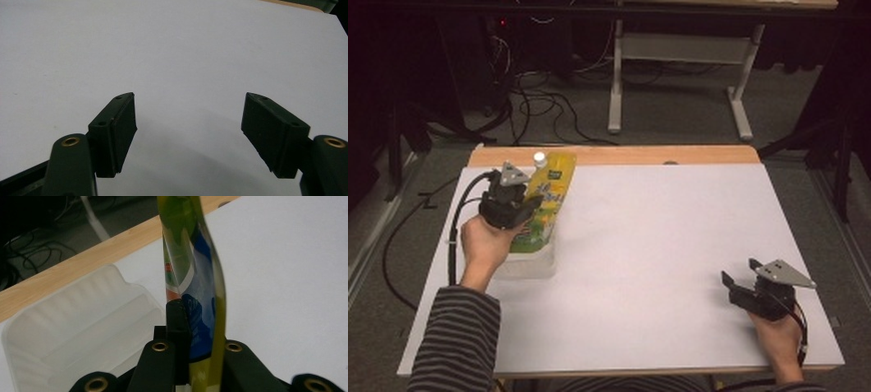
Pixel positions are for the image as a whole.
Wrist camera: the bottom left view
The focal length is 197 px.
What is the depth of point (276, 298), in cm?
27.5
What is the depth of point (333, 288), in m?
0.28
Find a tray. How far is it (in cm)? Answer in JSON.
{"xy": [78, 328], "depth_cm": 23.7}
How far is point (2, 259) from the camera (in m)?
1.37
